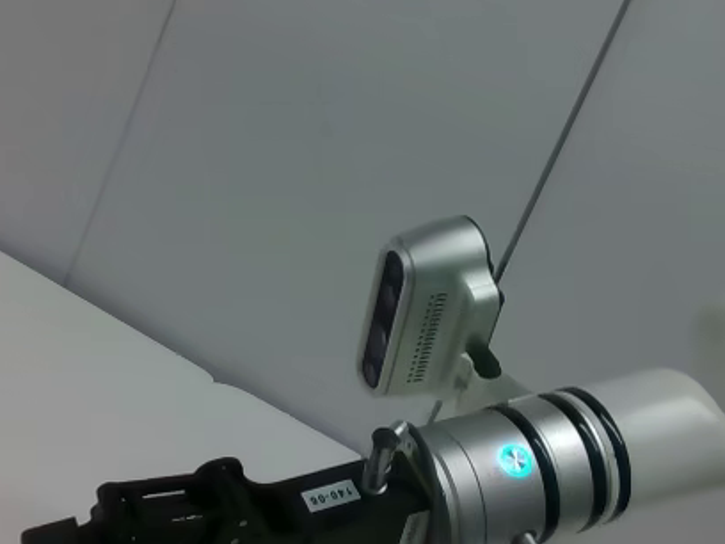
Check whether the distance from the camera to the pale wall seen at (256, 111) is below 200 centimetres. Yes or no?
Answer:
Yes.
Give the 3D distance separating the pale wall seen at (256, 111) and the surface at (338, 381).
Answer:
Straight line: 25.2 centimetres.
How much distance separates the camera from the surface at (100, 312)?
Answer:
It's roughly 101.8 centimetres from the lens.
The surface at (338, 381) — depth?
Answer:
Approximately 94.8 centimetres.
